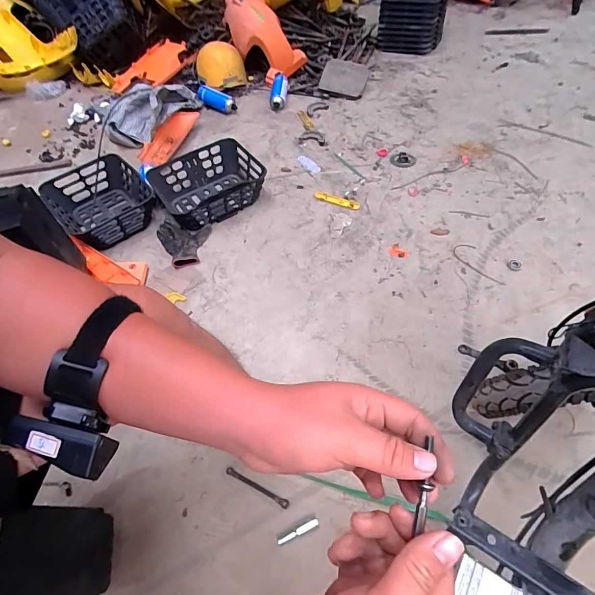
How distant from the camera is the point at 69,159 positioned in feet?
4.472

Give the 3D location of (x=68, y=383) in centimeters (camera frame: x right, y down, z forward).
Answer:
(-15.7, 5.9, 26.0)

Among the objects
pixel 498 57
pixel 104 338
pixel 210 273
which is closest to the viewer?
pixel 104 338

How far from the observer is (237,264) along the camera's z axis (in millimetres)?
1057

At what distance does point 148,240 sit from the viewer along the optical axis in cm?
112.5

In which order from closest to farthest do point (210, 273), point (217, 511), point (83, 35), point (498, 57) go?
point (217, 511), point (210, 273), point (83, 35), point (498, 57)

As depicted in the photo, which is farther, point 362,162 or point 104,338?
point 362,162

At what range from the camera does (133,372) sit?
26.7 cm

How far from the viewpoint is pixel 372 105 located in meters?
1.450

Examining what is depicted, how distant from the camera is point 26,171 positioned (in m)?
1.352

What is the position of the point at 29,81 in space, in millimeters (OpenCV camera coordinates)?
(-1102, -887, 1563)

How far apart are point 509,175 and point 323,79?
78.0cm

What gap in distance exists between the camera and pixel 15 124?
1496mm

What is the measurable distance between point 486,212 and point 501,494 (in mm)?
777

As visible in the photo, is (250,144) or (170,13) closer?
(250,144)

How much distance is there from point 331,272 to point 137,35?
1.288m

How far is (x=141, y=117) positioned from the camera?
4.387 feet

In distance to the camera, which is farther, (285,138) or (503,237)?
(285,138)

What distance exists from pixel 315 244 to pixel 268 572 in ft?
2.546

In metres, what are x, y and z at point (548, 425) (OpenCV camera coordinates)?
(0.511, 0.260, 0.773)

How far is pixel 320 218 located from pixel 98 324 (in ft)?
3.063

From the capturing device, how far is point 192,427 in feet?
0.856

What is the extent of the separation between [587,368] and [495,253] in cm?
76.6
